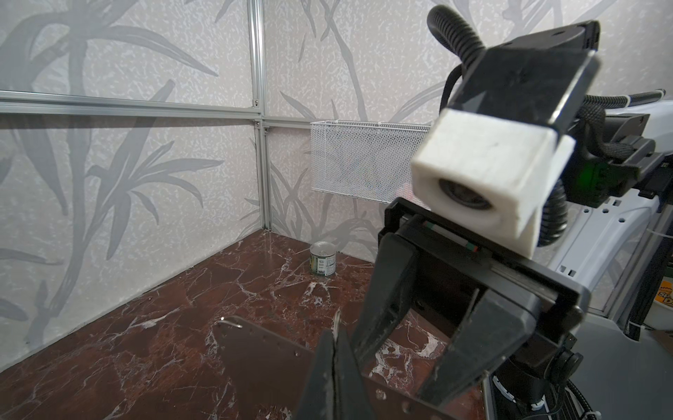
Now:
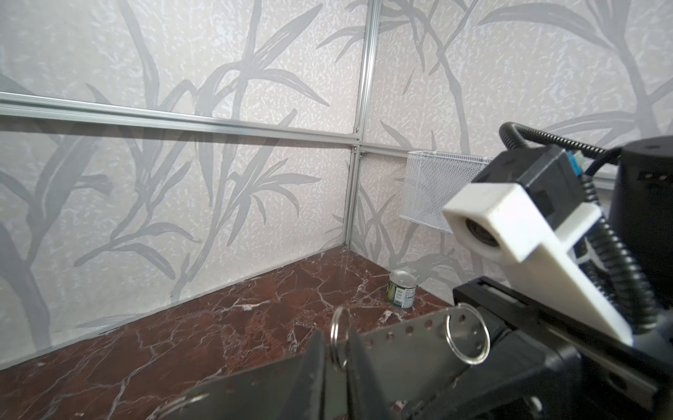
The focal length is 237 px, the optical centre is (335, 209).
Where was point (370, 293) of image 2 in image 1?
[294, 270]
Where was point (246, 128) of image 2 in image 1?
[100, 106]
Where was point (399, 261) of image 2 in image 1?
[321, 233]
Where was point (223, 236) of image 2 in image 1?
[98, 248]
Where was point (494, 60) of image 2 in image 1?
[376, 26]
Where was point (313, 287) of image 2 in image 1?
[231, 280]
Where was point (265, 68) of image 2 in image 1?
[112, 24]
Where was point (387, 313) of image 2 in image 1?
[312, 285]
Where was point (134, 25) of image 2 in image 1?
out of view
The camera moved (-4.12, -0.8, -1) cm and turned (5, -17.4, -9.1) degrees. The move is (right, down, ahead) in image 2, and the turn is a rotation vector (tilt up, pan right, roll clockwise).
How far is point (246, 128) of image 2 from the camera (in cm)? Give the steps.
Same point in image 1: (100, 106)
Lens distortion: small, but non-square pixels can throw off triangulation
Depth by eye ≈ 57.2 cm
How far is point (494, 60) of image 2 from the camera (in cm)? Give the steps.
Same point in image 1: (376, 26)
Lens distortion: small, but non-square pixels can throw off triangulation
Depth by eye ≈ 58.7 cm
